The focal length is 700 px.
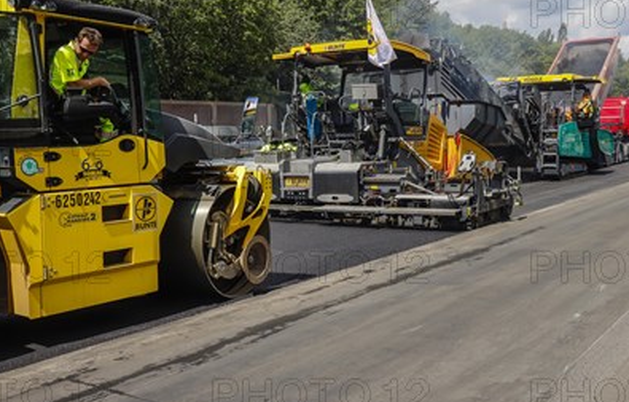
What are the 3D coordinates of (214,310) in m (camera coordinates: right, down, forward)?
(-0.84, 0.92, 6.03)

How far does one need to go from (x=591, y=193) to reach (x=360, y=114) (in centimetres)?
727

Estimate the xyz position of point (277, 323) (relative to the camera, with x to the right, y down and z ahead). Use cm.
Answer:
(-28, 96, 559)

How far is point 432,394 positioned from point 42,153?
9.81 ft

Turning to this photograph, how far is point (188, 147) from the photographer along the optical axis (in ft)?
20.1

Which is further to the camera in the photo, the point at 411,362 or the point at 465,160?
the point at 465,160

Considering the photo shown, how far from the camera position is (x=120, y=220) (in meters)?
5.34

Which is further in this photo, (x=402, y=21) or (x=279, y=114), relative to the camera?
(x=402, y=21)

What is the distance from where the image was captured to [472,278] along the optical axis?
23.2 ft

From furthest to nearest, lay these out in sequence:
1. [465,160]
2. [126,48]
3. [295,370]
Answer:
[465,160] > [126,48] > [295,370]

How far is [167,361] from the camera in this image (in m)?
4.72

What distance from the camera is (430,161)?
1069cm

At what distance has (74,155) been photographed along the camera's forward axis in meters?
5.02

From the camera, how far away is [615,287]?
6.54 meters

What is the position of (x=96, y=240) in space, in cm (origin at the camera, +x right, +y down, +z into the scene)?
(-155, 27, 514)

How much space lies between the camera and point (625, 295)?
6225 mm

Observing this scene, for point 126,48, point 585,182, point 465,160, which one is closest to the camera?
point 126,48

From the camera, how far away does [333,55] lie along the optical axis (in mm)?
10910

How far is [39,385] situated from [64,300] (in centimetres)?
78

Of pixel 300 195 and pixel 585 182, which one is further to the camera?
pixel 585 182

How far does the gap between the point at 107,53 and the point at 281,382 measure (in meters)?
2.84

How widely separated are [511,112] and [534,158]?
2202 millimetres

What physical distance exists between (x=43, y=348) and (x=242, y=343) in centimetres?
136
